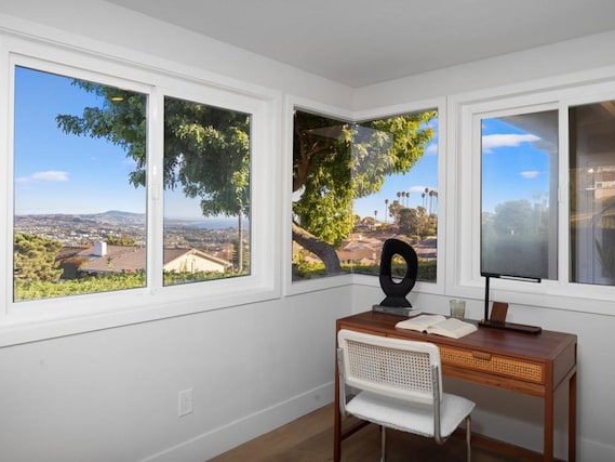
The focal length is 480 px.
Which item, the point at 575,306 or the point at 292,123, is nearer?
the point at 575,306

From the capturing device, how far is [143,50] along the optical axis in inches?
98.1

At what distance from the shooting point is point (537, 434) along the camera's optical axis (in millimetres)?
2908

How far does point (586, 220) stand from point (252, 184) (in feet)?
6.82

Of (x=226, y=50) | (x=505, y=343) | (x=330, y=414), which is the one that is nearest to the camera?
(x=505, y=343)

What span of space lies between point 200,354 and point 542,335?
6.29ft

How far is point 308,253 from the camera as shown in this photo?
3619 mm

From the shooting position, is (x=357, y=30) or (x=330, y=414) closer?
(x=357, y=30)

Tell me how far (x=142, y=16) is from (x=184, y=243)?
1.25 meters

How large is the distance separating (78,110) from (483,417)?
3.01 m

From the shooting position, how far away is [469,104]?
3.23m

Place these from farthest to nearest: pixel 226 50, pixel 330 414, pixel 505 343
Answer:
pixel 330 414
pixel 226 50
pixel 505 343

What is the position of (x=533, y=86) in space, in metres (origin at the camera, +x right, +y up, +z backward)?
(1.38, 0.88, -2.91)

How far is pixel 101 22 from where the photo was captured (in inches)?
91.1

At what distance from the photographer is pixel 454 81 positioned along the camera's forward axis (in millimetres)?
3247

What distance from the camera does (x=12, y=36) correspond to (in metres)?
2.06

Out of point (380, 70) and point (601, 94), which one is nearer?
point (601, 94)

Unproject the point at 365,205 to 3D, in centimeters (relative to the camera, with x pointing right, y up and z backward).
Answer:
(47, 21, -389)

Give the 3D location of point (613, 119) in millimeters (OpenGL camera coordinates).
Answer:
(1771, 645, -2768)

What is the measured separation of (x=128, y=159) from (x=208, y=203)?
0.57 meters

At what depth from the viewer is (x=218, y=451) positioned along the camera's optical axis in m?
2.87

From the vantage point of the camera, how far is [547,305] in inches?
114

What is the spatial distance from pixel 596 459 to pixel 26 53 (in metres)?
3.61
